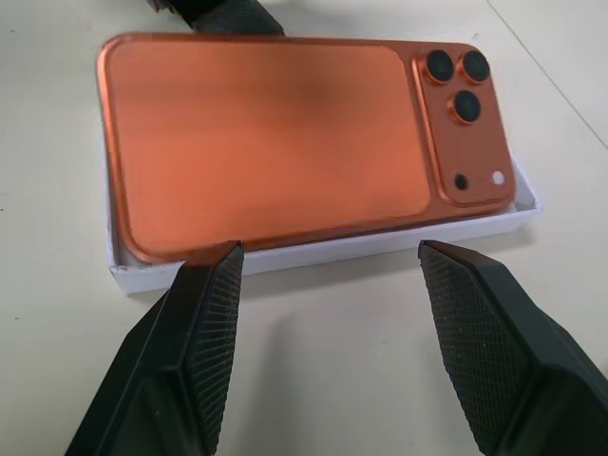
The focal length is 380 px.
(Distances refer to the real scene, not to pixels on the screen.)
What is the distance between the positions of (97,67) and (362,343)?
5.17 inches

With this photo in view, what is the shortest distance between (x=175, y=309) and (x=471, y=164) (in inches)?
5.59

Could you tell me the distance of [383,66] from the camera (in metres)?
0.16

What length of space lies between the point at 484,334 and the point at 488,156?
0.12m

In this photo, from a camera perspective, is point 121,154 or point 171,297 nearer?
point 171,297

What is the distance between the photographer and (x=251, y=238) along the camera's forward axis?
0.12 metres

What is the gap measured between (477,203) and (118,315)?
0.15 metres

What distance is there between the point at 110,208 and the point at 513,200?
0.16 meters

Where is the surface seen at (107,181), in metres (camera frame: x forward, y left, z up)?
(0.119, 0.061, 0.015)

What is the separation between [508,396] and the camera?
0.06 meters

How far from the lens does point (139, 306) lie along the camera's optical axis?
12.7cm

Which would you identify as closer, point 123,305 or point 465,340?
point 465,340

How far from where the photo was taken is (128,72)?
0.12 meters

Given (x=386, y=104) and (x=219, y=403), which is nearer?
(x=219, y=403)

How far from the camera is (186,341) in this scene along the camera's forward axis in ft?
0.20

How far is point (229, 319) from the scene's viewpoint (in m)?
0.08

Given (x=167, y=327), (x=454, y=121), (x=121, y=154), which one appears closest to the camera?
(x=167, y=327)

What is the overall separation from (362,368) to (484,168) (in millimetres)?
101

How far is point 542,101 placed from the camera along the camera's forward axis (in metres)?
0.24

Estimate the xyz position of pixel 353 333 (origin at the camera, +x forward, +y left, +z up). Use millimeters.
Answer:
(136, -20, -38)

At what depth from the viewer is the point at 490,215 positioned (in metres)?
0.17

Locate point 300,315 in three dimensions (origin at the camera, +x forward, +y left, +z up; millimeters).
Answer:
(136, -1, -32)

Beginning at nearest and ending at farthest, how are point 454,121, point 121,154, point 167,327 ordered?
point 167,327 → point 121,154 → point 454,121
